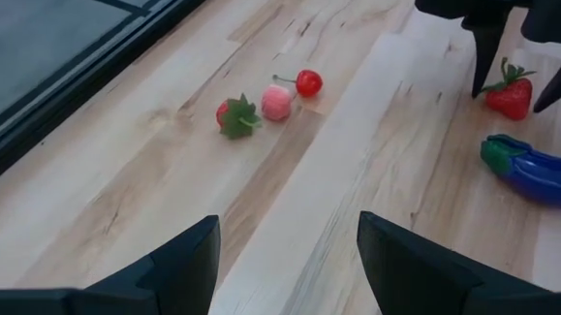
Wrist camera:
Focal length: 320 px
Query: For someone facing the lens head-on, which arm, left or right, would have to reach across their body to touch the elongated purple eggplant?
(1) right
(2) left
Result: (1) right
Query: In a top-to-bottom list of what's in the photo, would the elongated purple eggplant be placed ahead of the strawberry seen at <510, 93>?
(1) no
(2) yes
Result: (1) no
